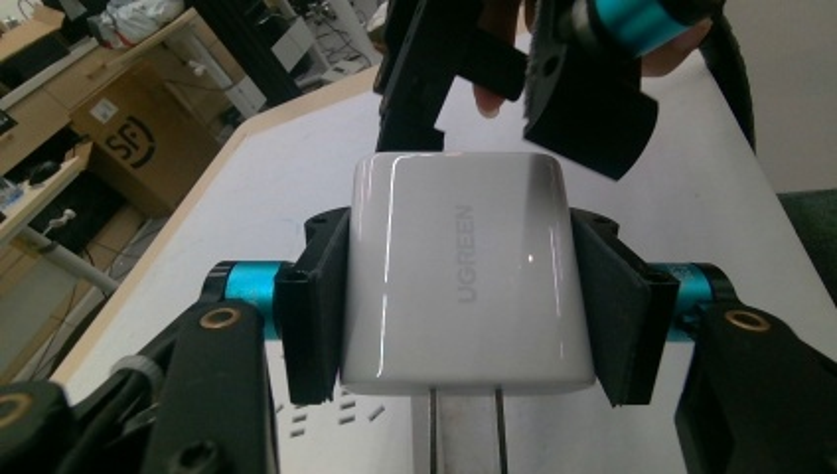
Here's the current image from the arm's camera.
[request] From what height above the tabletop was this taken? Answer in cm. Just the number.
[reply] 18.1
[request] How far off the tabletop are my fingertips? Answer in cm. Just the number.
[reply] 10.0
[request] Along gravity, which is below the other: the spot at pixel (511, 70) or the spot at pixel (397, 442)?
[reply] spot at pixel (397, 442)
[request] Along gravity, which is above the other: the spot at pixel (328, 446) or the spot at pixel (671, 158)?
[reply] spot at pixel (328, 446)
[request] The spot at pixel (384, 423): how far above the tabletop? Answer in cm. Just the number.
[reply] 3.1
